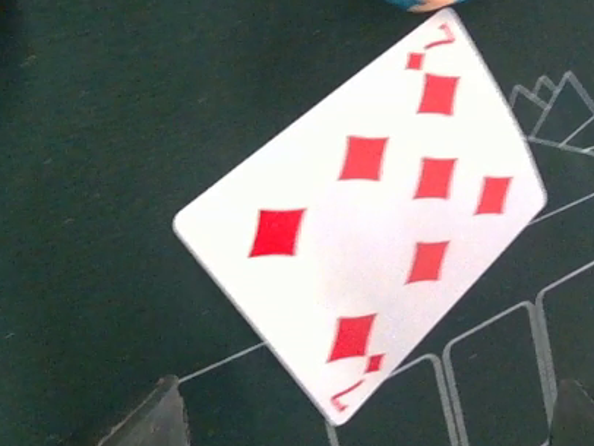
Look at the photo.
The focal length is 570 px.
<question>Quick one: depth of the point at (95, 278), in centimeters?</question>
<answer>I'd estimate 10.7 centimeters.</answer>
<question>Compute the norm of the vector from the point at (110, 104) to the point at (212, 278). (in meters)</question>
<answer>The distance is about 0.038 meters.</answer>
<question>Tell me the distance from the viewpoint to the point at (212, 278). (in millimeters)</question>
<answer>Close to 116 millimeters.</answer>
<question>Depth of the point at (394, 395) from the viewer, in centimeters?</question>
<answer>Around 13.7 centimeters.</answer>
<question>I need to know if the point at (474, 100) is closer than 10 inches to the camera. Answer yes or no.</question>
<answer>Yes</answer>
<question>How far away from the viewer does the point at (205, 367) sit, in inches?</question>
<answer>I'd estimate 4.6 inches.</answer>
